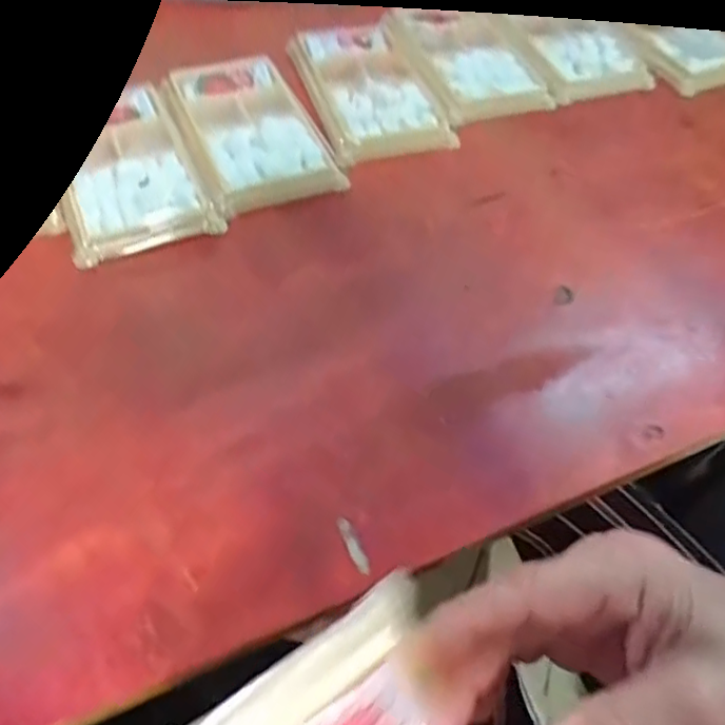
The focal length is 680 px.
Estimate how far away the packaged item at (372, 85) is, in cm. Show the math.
Opposite edges: (289, 41), (458, 146)
Actual span ~ 13.1 cm
Span in the image = sqrt((458 - 289)**2 + (146 - 41)**2) = 199 px
Depth = focal length * actual span / span in the image = 680 * 13.1 / 199 = 44.8 cm
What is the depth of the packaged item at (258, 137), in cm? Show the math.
Opposite edges: (168, 75), (349, 186)
Actual span ~ 13.1 cm
Span in the image = sqrt((349 - 168)**2 + (186 - 75)**2) = 212 px
Depth = focal length * actual span / span in the image = 680 * 13.1 / 212 = 42.0 cm
